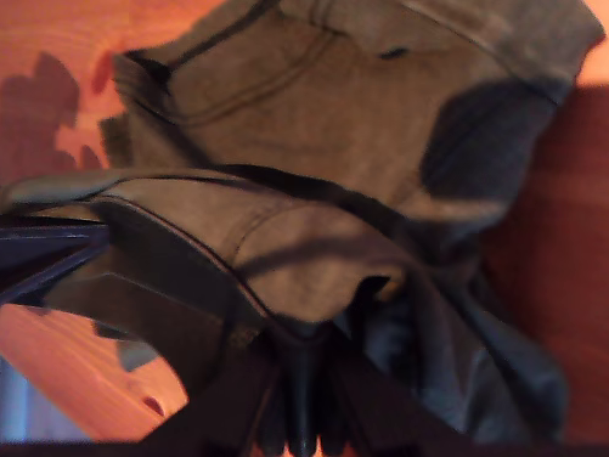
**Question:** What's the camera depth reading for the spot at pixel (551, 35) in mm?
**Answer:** approx. 141 mm

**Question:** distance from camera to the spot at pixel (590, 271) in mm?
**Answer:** approx. 140 mm

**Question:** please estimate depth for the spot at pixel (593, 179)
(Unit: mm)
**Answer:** approx. 139 mm

